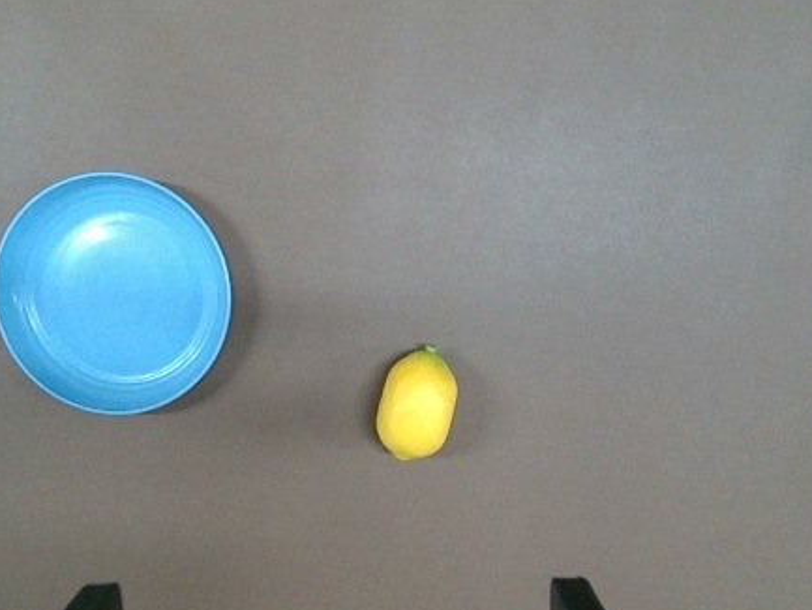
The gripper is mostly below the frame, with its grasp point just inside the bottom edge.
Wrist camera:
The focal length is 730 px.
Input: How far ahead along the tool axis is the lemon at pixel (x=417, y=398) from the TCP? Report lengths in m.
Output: 0.387 meters.
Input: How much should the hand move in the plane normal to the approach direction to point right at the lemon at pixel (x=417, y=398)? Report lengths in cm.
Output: Right 3.7 centimeters and down 4.1 centimeters.
